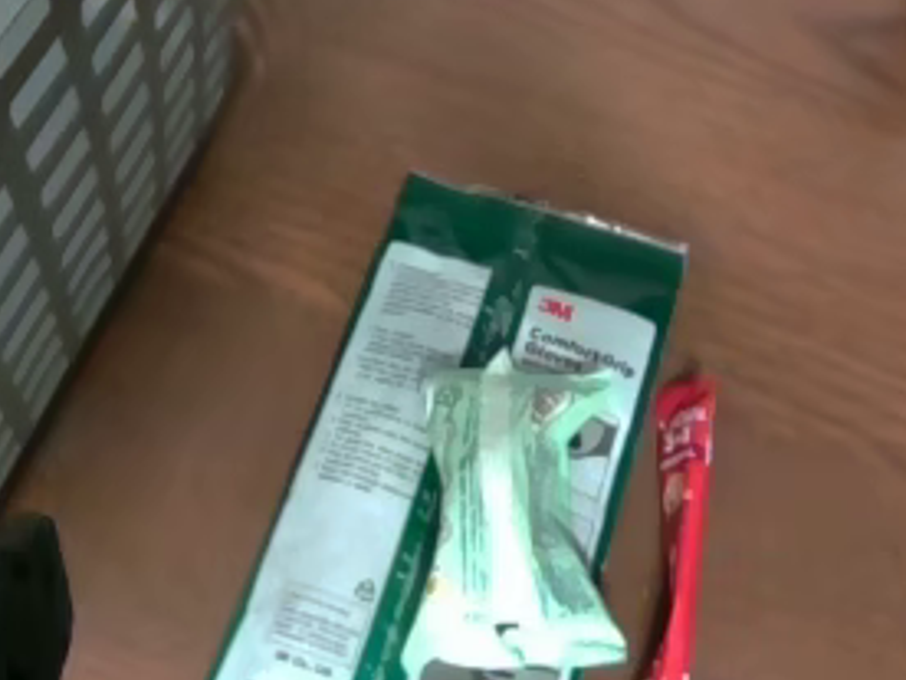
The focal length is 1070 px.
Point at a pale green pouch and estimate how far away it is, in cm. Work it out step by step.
Pixel: (513, 606)
Endpoints: (515, 369), (515, 668)
Apparent span = 668 − 369 = 299 px
Physical span ≈ 11.2 cm
Depth = focal length × physical span ÷ apparent span = 1070 × 11.2 ÷ 299 = 40.1 cm
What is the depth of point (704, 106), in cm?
57.5
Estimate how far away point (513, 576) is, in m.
0.392
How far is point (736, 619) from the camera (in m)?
0.443
